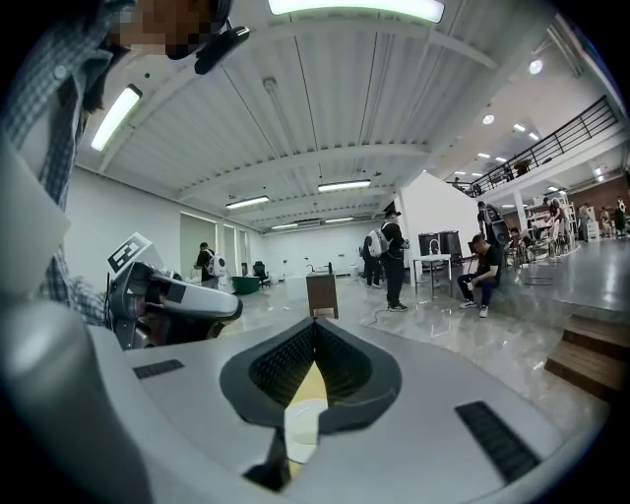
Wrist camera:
[request] What's the front-to-back distance from the dark cabinet at column 322, row 292 to the spot at column 178, row 262, relative to the camera? In feet, please.
[reply] 1.7
[request] Distance of the spot at column 452, row 254 from the lens? In feet, please.
[reply] 10.7
[request] Quick one: depth of the spot at column 209, row 197? In feet, please.
[reply] 10.9
